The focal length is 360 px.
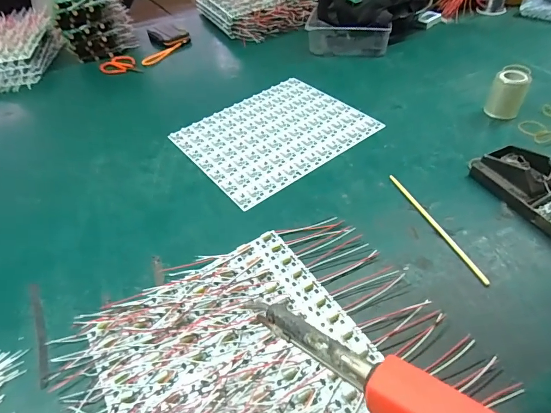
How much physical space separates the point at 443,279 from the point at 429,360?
0.317 ft

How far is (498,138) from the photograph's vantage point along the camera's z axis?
1.905 ft

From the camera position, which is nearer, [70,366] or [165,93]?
[70,366]

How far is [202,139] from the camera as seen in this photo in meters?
0.639

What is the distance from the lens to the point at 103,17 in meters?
0.863

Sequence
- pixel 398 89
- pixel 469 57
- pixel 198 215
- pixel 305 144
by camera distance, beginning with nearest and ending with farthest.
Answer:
pixel 198 215
pixel 305 144
pixel 398 89
pixel 469 57

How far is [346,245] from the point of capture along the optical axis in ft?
1.482

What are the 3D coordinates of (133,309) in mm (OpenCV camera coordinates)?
(-159, 115, 407)

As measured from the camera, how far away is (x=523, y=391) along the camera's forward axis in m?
0.322

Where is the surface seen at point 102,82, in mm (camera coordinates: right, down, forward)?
(-398, -287, 839)

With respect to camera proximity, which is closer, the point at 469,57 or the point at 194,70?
the point at 469,57

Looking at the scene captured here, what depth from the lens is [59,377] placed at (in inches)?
14.50

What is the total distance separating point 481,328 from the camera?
0.368 meters

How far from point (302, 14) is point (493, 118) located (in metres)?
0.559

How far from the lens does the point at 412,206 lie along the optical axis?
1.593ft

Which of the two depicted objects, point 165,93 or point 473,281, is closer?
point 473,281

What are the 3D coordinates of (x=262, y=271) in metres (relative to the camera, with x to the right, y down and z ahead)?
(-0.016, 0.077, 0.436)

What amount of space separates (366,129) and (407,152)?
85 millimetres

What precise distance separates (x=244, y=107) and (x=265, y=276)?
0.388 m

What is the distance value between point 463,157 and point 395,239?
0.202m

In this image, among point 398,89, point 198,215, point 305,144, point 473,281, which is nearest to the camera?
point 473,281

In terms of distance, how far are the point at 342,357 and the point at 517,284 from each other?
0.292 metres

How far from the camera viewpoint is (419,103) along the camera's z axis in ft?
2.152
